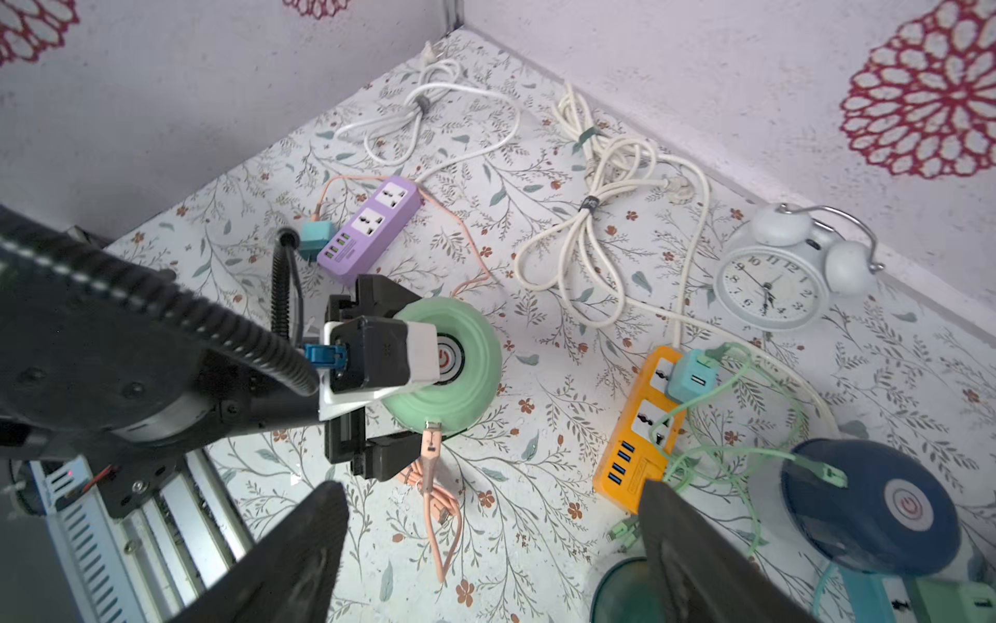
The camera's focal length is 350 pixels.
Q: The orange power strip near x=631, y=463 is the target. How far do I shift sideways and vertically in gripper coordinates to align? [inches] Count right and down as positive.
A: 5.1, 7.5
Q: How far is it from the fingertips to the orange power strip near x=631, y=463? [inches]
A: 11.4
